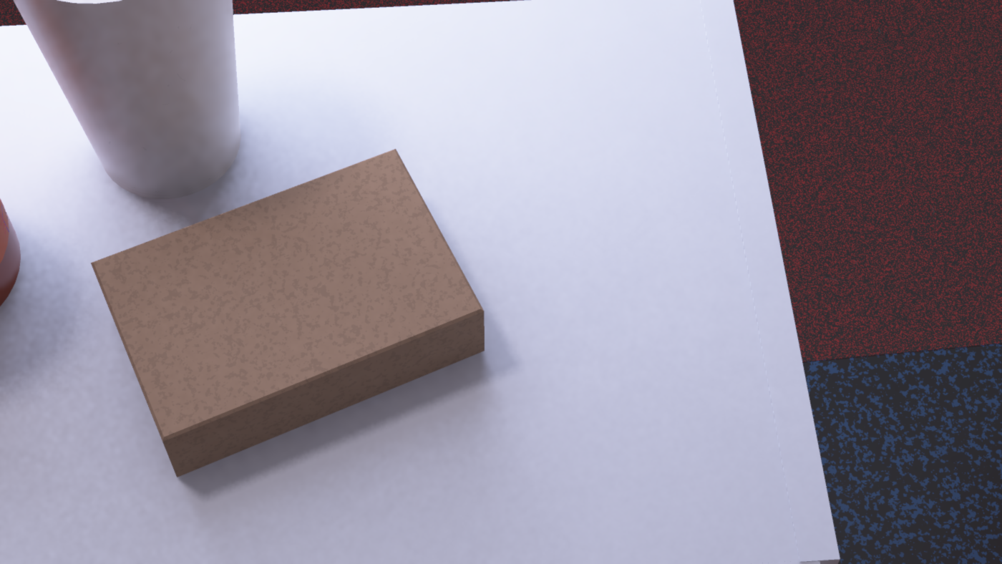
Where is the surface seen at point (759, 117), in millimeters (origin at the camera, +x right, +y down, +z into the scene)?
(369, -234, 2278)

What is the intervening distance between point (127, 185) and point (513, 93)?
0.133 m

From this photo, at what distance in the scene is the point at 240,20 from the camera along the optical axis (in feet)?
1.854

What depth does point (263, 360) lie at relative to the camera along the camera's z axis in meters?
0.464

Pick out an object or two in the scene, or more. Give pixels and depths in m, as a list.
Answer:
- box (289, 309): 0.473 m

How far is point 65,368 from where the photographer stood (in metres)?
0.492

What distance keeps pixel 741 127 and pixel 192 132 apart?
0.599 feet

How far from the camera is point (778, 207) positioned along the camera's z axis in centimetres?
219.8

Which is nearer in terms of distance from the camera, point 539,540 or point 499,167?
point 539,540

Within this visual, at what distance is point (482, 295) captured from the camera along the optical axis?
0.506 metres

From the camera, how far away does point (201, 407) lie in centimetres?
45.6

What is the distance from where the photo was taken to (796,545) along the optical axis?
1.517 feet

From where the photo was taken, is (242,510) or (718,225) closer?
(242,510)

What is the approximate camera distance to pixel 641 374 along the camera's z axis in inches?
19.36

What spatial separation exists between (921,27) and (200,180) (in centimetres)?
201.1

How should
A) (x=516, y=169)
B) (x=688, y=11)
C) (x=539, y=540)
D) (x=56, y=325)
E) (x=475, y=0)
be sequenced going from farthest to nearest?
(x=475, y=0) > (x=688, y=11) > (x=516, y=169) > (x=56, y=325) > (x=539, y=540)

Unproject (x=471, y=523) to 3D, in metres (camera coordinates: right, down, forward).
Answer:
(-0.009, 0.070, 0.466)

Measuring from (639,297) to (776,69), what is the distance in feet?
6.164
